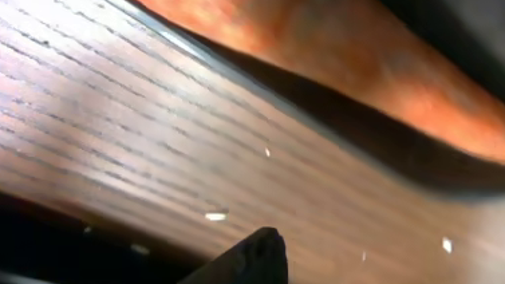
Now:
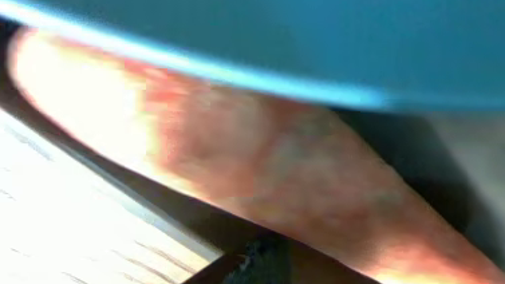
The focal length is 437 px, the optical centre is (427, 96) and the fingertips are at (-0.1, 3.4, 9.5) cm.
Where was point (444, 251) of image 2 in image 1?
[458, 100]
